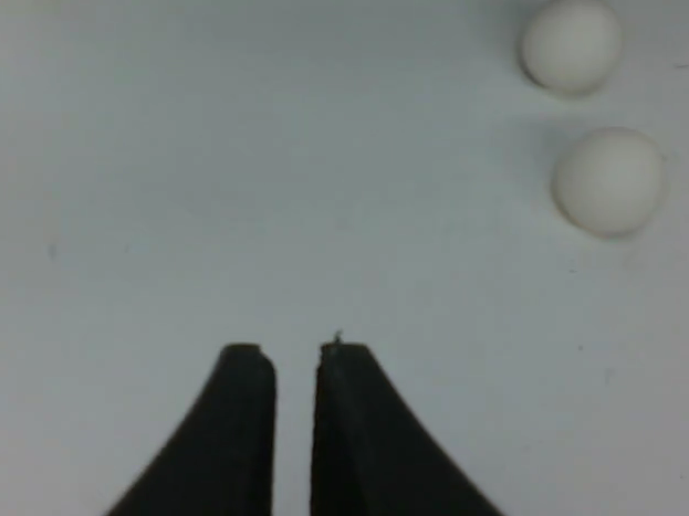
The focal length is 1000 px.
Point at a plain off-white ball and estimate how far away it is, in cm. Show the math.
Position in the image: (609, 176)
Opposite edges: (586, 228), (635, 131)
Span in the image = √((635 − 586)² + (228 − 131)²) = 109 px
True span ≈ 4.3 cm
Depth = focal length × true span ÷ span in the image = 1000 × 4.3 ÷ 109 = 39.4 cm
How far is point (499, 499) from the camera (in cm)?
32.9
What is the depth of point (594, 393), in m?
0.363
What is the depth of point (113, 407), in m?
0.303
